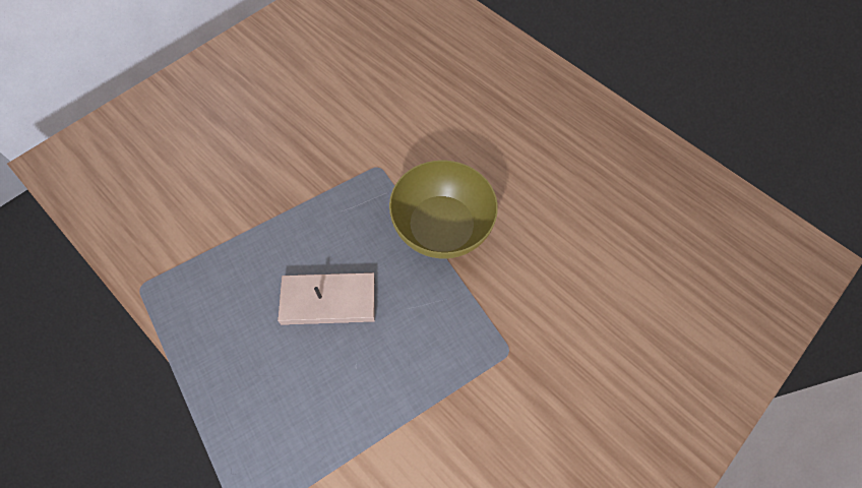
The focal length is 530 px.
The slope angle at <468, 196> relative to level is 49°.
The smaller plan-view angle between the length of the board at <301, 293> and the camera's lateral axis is 2°.
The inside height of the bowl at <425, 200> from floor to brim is 3.9 centimetres.
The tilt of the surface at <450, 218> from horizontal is 0°.
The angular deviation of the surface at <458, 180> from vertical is 28°.
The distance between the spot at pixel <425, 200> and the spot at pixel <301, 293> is 16.9 centimetres.
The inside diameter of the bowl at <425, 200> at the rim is 10.9 centimetres.
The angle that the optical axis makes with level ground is 64°.
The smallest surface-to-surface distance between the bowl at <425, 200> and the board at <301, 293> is 4.5 centimetres.
